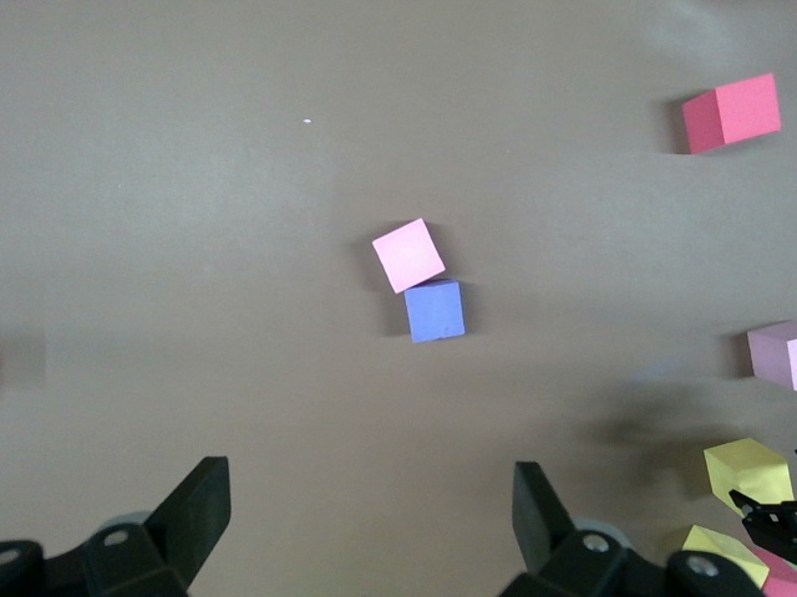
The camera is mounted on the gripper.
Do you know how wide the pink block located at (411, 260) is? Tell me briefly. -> Maybe 57 mm.
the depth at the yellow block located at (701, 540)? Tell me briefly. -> Maybe 606 mm.
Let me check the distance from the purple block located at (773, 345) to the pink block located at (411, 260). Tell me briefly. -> I get 432 mm.
